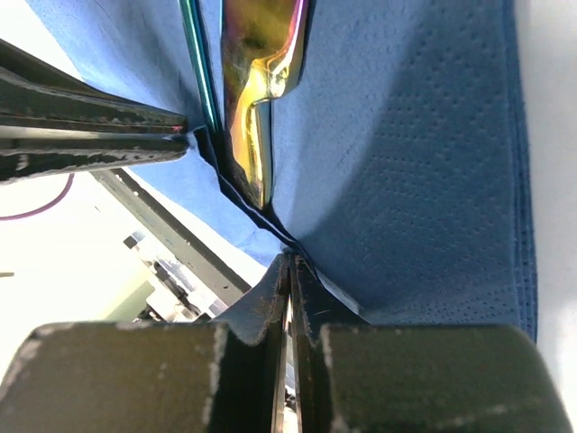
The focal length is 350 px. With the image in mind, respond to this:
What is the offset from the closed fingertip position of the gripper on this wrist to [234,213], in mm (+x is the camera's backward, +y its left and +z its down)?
(-3, 24, -19)

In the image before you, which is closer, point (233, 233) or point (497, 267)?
point (497, 267)

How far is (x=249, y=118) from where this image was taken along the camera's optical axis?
96 millimetres

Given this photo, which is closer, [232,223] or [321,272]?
[321,272]

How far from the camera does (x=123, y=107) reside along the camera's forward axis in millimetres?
99

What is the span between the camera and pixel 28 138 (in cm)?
8.5

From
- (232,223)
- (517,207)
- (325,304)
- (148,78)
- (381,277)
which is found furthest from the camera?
(232,223)

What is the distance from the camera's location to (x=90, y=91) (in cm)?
9.7

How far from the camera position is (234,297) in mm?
343

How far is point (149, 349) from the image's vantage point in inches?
1.28

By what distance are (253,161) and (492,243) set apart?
0.071 meters

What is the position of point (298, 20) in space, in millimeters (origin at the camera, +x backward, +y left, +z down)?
(-65, -1, -37)

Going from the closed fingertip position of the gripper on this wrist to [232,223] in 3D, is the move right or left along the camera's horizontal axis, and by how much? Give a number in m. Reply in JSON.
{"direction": "left", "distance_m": 0.027}

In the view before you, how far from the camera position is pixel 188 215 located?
26.4 centimetres

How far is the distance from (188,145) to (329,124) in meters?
0.060

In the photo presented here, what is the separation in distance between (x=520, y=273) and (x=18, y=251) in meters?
1.526

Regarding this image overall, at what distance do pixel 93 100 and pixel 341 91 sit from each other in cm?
6.8

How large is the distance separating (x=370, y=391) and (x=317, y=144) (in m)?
0.070

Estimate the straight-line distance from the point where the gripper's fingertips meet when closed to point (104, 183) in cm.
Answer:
39.5

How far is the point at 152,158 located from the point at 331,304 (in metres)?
0.071

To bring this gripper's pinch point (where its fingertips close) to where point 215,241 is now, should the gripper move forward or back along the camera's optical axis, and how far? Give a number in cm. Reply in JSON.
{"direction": "forward", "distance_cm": 11.1}

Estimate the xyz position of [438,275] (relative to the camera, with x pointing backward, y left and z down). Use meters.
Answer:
(-0.091, -0.038, 0.015)

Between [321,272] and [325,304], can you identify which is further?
[321,272]

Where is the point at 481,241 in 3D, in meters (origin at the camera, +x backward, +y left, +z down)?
(-0.074, -0.040, 0.005)

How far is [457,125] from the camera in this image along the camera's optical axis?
60 mm

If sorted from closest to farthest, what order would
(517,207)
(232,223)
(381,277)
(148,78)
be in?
(517,207), (381,277), (148,78), (232,223)

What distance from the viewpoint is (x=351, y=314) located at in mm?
84
